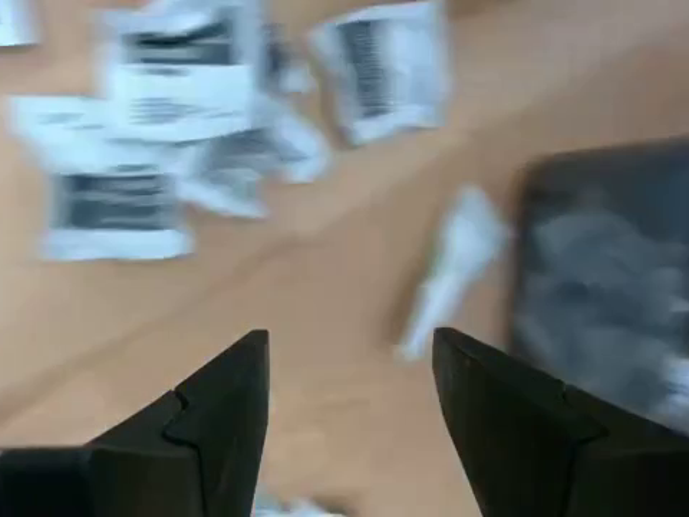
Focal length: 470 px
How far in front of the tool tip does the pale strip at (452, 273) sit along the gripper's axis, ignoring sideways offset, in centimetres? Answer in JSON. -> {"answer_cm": 9.5}
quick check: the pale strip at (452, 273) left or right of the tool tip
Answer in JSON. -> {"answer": "right"}
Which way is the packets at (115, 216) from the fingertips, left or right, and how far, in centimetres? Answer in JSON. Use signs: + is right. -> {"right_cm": -7.3}
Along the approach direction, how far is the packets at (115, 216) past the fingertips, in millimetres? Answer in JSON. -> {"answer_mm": 53}
